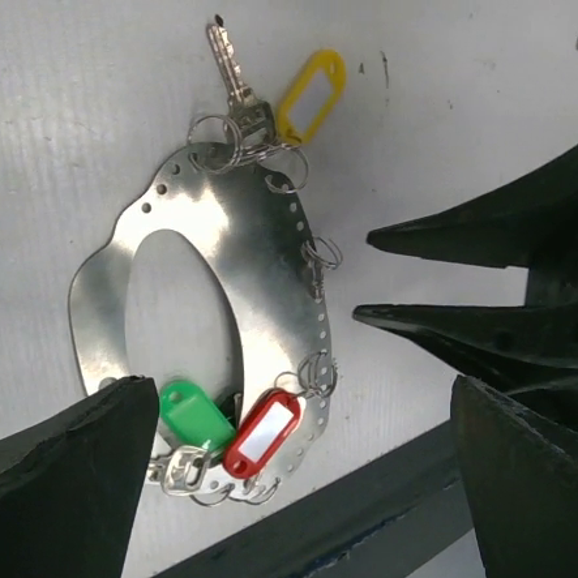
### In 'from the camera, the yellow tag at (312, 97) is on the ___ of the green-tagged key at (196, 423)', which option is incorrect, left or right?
left

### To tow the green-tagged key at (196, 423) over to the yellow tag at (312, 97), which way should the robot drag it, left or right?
right

